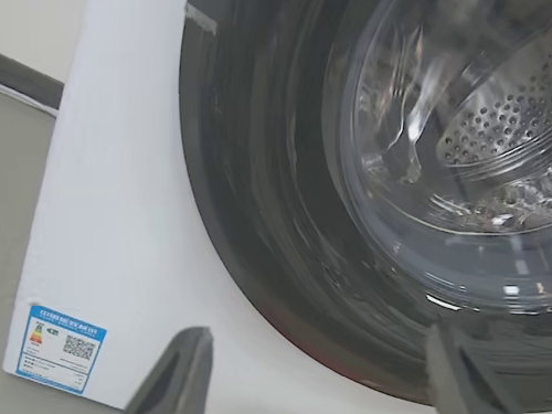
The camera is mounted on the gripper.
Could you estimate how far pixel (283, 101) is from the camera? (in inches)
13.4 inches or so.
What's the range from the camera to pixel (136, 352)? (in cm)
Its depth is about 50.5 centimeters.
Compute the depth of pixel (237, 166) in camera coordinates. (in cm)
That's 35.5 centimeters.
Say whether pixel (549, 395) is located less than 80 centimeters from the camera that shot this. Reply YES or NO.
YES
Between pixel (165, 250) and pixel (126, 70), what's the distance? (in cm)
Close to 14.1 centimeters.
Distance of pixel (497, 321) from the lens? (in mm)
413 millimeters or so.
